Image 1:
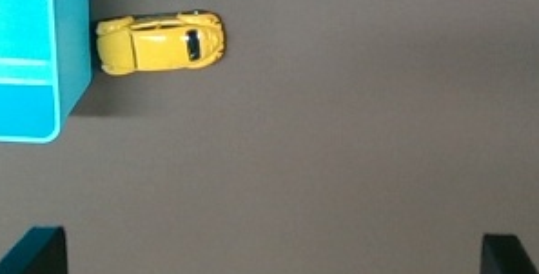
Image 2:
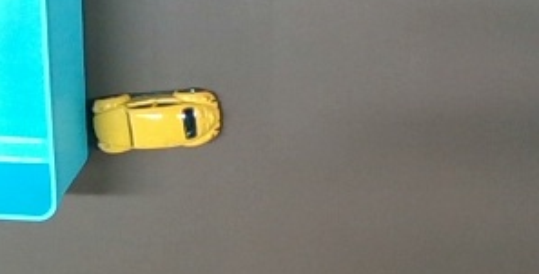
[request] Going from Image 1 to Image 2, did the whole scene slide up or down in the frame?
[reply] down
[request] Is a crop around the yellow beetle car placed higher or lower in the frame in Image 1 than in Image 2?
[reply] higher
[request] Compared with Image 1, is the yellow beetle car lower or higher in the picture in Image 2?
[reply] lower
